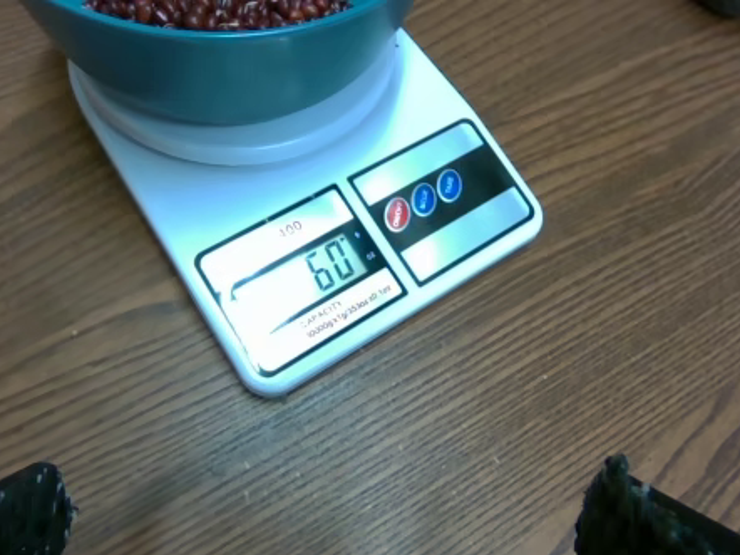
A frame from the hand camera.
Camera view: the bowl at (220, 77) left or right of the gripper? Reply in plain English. The lateral correction needed for the bowl at (220, 77) is to the left.
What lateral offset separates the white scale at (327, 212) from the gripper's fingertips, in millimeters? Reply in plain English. The lateral shift required before the jaws line up with the white scale at (327, 212) is 3 millimetres left.
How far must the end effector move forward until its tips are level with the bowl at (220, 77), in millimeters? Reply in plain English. Moving straight along its axis, the tool tip reaches the level of the bowl at (220, 77) after 107 millimetres.
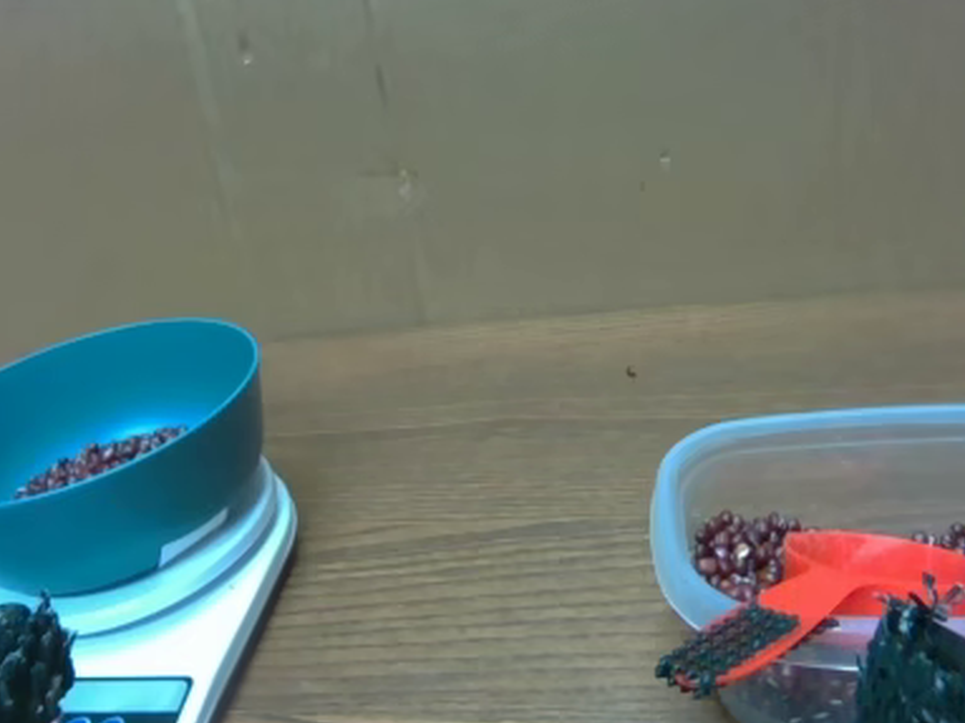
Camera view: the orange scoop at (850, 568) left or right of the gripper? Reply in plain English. The lateral correction needed for the orange scoop at (850, 568) is to the right.
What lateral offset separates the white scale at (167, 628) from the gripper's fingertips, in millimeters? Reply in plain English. The lateral shift required before the jaws line up with the white scale at (167, 628) is 130 millimetres left.
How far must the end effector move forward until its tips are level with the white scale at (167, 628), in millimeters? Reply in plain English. Moving straight along its axis, the tool tip reaches the level of the white scale at (167, 628) after 191 millimetres.
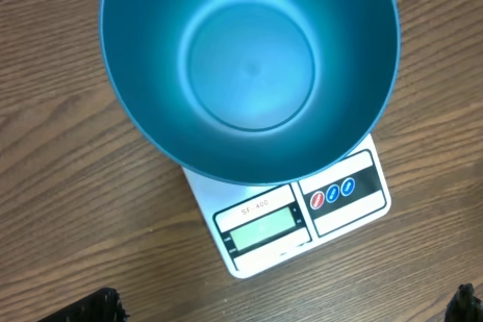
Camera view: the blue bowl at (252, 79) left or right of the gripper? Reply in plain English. The lateral correction needed for the blue bowl at (252, 79) is to the left.
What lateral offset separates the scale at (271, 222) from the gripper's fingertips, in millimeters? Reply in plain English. The lateral shift required before the jaws line up with the scale at (271, 222) is 15 millimetres left.
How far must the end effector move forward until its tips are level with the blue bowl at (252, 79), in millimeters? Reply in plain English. Moving straight along its axis, the tool tip reaches the level of the blue bowl at (252, 79) after 189 millimetres.
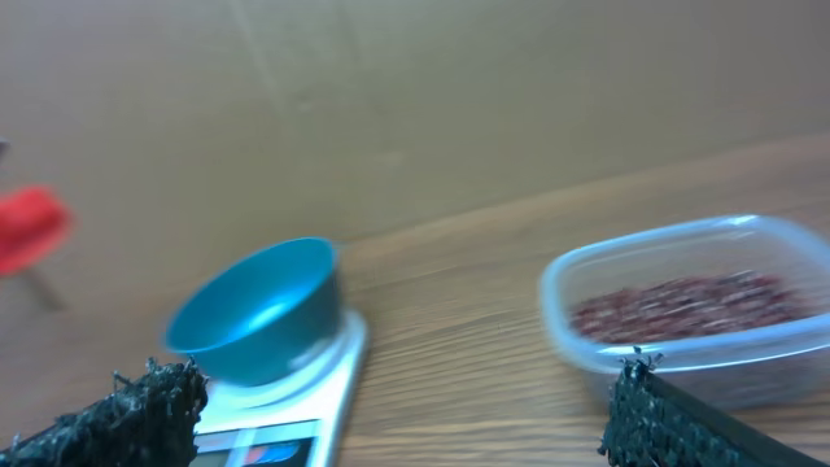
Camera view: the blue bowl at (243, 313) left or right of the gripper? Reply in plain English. The lateral correction needed for the blue bowl at (243, 313) is to the left.
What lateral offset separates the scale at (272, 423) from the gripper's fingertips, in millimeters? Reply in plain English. The lateral shift required before the jaws line up with the scale at (272, 423) is 115 millimetres left.
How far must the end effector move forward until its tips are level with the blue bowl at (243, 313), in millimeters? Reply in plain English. Moving straight along its axis, the tool tip reaches the level of the blue bowl at (243, 313) after 302 millimetres.
